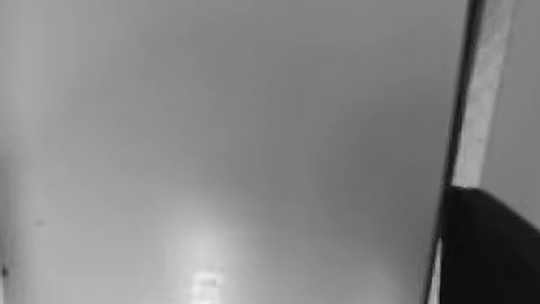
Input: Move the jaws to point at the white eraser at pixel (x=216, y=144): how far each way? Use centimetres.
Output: 0.1 right; 2.3 up
